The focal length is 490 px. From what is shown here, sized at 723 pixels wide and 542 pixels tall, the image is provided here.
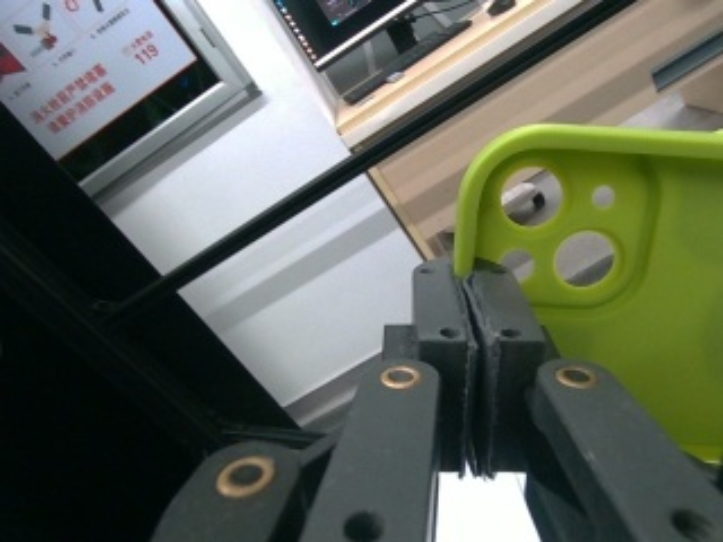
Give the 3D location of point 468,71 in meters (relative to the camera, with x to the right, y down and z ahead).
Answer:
(0.272, -0.506, 1.215)

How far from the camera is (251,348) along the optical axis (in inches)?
62.62

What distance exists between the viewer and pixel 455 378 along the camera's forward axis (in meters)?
0.077

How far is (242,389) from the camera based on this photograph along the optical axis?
1.328 metres

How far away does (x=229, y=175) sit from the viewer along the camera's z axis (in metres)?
1.342

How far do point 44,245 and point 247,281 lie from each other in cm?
51.3

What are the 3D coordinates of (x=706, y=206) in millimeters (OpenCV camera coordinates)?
(61, -11, 80)

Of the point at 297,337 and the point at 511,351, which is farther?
the point at 297,337

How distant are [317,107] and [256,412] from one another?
0.824 metres

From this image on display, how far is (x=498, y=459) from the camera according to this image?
7.7cm

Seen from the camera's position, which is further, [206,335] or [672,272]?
[206,335]

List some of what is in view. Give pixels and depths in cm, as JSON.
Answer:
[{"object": "case", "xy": [719, 281], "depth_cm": 8.4}]

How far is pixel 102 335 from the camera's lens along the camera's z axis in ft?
3.791

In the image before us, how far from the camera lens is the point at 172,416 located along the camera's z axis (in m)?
1.247

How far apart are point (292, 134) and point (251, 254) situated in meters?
0.370

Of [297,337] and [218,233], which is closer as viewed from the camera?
[218,233]

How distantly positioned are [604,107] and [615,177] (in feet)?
4.768

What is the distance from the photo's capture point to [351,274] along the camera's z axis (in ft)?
4.870
